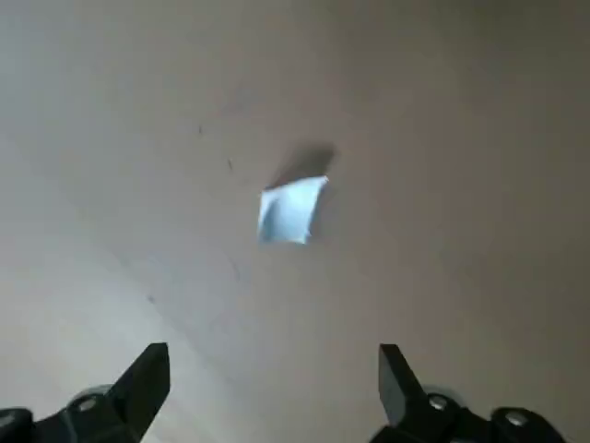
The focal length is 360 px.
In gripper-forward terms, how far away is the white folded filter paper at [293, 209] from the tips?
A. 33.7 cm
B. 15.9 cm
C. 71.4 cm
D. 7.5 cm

B. 15.9 cm

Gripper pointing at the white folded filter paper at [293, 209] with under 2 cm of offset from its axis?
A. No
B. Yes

A. No

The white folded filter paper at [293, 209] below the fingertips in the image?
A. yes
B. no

B. no

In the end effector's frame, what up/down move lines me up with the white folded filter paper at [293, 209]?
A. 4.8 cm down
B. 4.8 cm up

B. 4.8 cm up

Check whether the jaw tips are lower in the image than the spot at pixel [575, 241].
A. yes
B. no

A. yes

